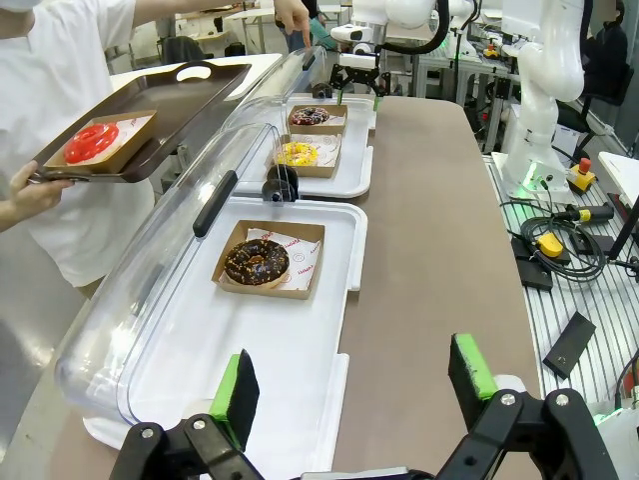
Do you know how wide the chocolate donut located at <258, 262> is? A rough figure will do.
roughly 9 cm
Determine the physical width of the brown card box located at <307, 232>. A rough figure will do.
roughly 15 cm
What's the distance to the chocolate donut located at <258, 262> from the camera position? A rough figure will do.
roughly 51 cm
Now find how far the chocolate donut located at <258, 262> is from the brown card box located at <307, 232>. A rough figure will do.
roughly 10 cm
